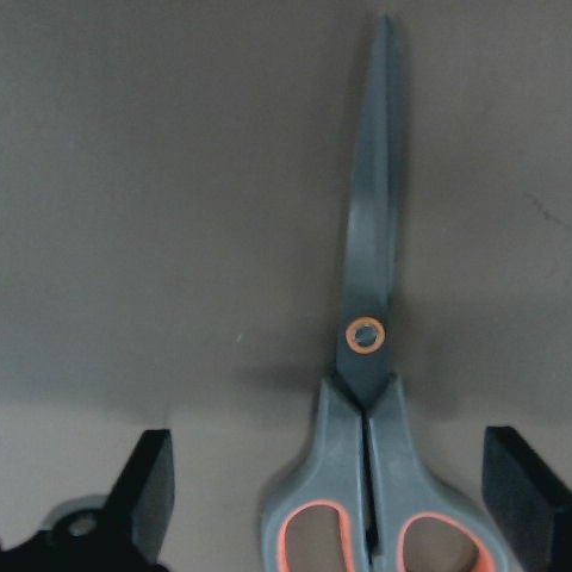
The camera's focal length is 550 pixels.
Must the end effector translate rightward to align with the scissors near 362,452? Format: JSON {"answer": true}
